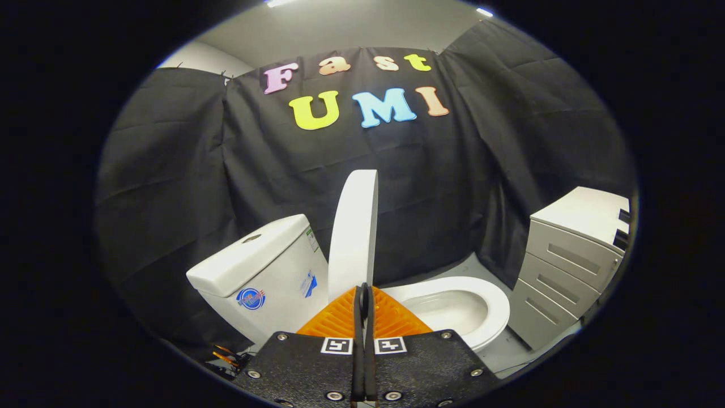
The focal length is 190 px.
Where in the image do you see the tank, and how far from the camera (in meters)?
(254,272), 0.229 meters

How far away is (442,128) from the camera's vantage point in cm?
107.6

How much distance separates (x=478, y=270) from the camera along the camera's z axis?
102.6 centimetres

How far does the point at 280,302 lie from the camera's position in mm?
255

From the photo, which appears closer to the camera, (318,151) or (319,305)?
(319,305)

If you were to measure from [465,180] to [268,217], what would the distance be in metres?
1.290

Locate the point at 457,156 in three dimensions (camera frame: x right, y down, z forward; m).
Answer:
(0.608, -0.428, 1.114)

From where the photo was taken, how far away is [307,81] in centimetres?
92.7

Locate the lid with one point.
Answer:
(354, 232)

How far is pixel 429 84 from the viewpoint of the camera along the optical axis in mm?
1028

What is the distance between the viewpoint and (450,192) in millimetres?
1129

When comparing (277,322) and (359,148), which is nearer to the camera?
(277,322)

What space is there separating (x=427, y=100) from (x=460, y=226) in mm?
1052

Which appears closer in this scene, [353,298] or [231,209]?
[353,298]

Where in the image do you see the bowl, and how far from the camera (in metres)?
(458,309), 0.415 metres

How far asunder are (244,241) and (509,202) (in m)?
1.275

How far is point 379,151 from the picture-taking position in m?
1.036

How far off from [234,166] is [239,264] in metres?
0.999

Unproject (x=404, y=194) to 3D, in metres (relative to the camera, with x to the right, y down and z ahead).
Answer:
(0.213, -0.114, 1.079)

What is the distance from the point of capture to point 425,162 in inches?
42.54
